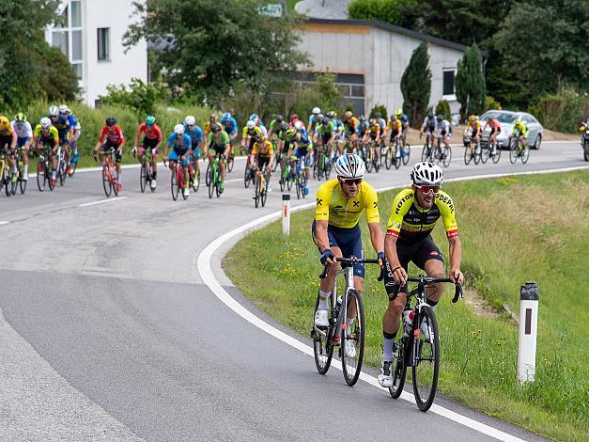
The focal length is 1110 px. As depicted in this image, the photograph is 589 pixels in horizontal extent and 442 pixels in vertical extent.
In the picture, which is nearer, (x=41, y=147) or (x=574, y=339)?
(x=574, y=339)

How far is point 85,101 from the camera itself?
161 ft

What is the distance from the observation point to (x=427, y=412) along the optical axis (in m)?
8.19

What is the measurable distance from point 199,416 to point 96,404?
0.76m

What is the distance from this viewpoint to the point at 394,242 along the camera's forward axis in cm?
859

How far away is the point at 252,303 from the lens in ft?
41.9

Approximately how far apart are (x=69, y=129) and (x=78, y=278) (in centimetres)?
1244

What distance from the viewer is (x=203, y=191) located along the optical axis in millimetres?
26514

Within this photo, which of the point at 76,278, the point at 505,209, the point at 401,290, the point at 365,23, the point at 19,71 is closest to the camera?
the point at 401,290

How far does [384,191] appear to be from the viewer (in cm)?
2875

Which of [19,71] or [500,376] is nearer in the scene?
[500,376]

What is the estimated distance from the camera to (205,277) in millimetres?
14469

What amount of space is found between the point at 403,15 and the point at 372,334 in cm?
6862

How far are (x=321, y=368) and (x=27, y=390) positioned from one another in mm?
2543

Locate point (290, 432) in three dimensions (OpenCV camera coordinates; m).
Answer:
(-0.03, 1.41, 7.42)

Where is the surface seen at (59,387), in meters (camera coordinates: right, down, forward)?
(-1.75, 1.24, 8.28)

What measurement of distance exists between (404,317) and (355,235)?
1284 mm

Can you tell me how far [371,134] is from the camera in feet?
112

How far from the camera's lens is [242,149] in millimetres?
25414

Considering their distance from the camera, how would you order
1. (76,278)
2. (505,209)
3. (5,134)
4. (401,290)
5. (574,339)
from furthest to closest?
1. (505,209)
2. (5,134)
3. (574,339)
4. (76,278)
5. (401,290)

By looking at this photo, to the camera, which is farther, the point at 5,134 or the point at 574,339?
the point at 5,134

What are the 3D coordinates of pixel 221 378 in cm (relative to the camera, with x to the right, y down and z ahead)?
(-59, 126, 890)

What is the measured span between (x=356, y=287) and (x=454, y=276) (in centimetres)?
125
